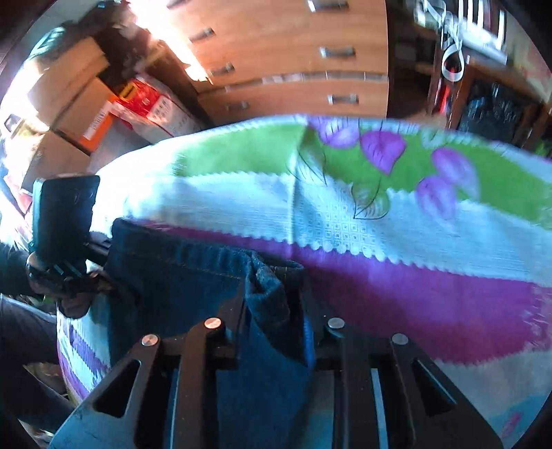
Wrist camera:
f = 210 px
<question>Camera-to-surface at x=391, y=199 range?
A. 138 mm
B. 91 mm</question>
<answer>A</answer>
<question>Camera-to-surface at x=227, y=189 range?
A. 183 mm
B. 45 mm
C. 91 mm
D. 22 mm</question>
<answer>A</answer>
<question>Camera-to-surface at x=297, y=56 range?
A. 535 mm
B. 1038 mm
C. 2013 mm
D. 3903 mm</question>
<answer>A</answer>
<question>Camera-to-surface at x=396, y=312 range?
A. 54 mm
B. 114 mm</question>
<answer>B</answer>
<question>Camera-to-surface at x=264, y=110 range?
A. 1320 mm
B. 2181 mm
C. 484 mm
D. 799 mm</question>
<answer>D</answer>
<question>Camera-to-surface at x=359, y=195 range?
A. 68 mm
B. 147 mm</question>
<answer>B</answer>
